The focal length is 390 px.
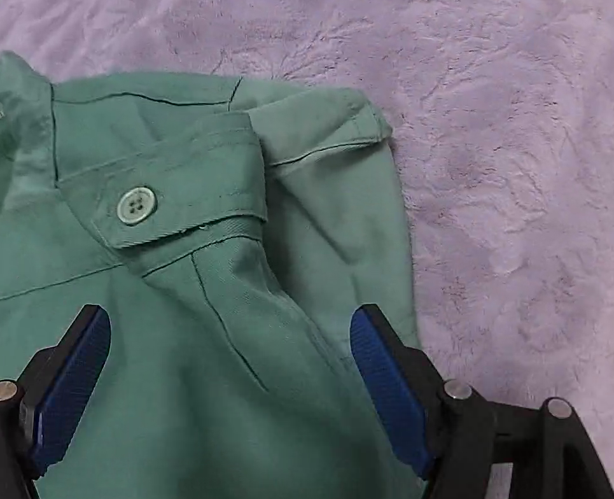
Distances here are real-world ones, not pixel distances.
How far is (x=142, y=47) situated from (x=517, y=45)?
24.3 centimetres

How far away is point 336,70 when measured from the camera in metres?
0.197

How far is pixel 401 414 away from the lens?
0.264 ft

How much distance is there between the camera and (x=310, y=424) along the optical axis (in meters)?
0.136

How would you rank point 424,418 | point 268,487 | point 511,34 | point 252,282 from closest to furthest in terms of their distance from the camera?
point 424,418 < point 268,487 < point 252,282 < point 511,34

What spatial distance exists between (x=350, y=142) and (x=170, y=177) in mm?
80

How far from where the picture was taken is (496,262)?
0.164 metres

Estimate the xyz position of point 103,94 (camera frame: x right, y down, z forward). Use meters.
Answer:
(-0.128, -0.099, 0.213)

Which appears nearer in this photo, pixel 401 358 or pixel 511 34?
pixel 401 358

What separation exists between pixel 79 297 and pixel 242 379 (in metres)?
0.094

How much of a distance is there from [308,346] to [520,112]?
155 mm

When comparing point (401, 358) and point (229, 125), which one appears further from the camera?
point (229, 125)

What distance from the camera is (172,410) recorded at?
135 millimetres

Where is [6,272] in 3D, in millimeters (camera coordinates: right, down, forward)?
(-178, 19, 185)

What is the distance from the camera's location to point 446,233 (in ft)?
0.560

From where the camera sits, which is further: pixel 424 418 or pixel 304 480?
pixel 304 480

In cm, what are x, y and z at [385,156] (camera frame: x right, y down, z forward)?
(3.6, -4.1, 17.2)

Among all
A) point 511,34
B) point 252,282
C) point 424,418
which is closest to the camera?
point 424,418

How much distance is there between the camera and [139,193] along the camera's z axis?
16.1 centimetres

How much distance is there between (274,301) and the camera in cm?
15.1

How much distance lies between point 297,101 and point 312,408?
5.10 inches

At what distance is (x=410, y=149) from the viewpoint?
18.1 centimetres
